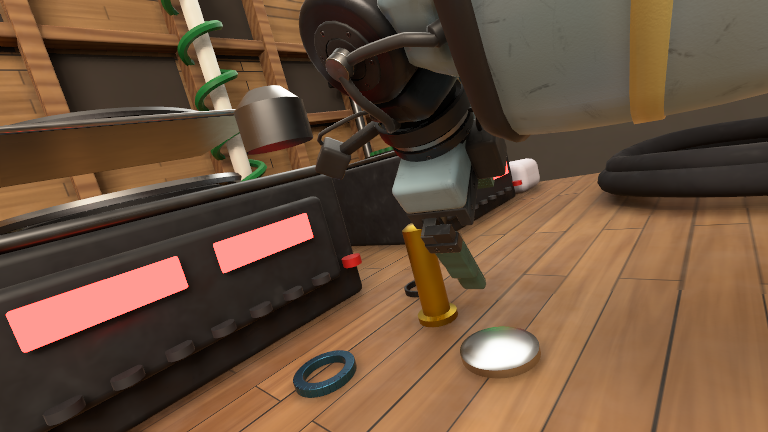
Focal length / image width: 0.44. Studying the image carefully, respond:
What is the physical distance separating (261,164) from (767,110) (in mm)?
2332

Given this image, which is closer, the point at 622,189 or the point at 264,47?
the point at 622,189

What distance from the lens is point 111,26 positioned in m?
1.386

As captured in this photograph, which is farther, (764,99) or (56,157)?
(764,99)

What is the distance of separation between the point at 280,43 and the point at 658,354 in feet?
6.561

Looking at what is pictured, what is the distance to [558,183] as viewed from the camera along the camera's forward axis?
1.157 metres

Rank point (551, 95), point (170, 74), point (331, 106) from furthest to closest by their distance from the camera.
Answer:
point (331, 106)
point (170, 74)
point (551, 95)

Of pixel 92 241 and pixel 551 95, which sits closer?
pixel 551 95

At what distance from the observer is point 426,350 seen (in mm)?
385

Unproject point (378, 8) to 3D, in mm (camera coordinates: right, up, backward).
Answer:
(-3, 98, -164)

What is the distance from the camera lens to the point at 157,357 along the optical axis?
0.383m

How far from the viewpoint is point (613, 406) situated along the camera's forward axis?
0.251 meters

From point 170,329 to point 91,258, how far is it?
0.362 ft

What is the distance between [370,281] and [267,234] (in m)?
0.257

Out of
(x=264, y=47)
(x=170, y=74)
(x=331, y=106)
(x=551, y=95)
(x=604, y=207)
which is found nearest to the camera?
(x=551, y=95)

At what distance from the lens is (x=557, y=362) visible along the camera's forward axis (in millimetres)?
311

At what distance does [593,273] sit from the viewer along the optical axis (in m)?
0.461

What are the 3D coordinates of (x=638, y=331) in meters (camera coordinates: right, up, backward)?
(0.237, -0.108, -0.323)

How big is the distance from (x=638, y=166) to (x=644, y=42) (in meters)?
0.688

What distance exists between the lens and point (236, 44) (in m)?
1.657

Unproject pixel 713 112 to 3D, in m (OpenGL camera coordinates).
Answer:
(1.635, 0.513, -1.723)

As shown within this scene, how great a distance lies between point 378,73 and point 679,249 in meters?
0.499

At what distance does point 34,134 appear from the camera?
0.385m
